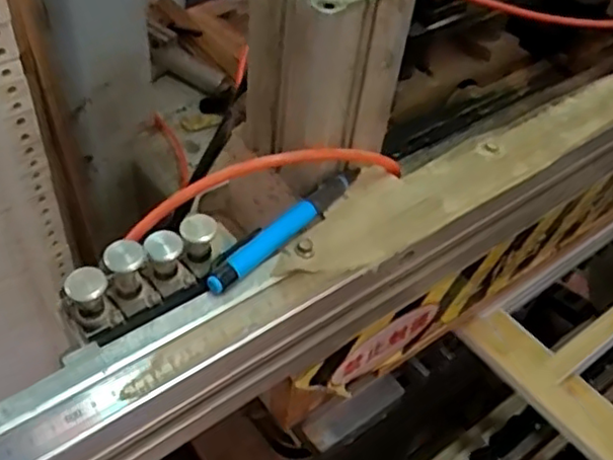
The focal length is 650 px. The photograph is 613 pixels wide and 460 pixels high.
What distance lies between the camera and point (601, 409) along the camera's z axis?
0.551 m

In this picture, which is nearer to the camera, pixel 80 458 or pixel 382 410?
pixel 80 458

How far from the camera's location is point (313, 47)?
1.040 ft

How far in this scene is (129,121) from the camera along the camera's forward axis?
0.933 metres

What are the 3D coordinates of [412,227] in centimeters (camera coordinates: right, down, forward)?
(6.1, -0.1, 37.6)

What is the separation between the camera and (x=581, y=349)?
58.7 cm

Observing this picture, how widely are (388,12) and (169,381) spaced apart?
0.208 metres

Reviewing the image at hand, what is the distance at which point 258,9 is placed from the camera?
33.8cm

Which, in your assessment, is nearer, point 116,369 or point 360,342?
point 116,369

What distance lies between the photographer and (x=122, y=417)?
0.296 m

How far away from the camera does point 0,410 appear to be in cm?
28.0

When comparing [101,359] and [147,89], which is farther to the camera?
[147,89]

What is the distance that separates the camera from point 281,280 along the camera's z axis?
0.341 m

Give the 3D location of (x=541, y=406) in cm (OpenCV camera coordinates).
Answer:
(19.2, 14.5, 54.3)

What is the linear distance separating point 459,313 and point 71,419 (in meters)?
0.338

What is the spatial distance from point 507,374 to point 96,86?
0.629 m

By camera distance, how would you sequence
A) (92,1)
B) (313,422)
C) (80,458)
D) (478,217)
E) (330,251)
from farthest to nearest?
(92,1) → (313,422) → (478,217) → (330,251) → (80,458)

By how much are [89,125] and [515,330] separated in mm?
621

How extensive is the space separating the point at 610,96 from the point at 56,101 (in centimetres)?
65.6

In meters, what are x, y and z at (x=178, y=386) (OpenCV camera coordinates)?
(-0.061, 0.075, 0.311)

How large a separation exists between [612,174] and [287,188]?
1.066 ft

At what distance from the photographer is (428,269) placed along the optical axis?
1.418ft

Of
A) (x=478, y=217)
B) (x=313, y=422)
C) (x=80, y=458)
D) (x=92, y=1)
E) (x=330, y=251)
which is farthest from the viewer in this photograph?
(x=92, y=1)
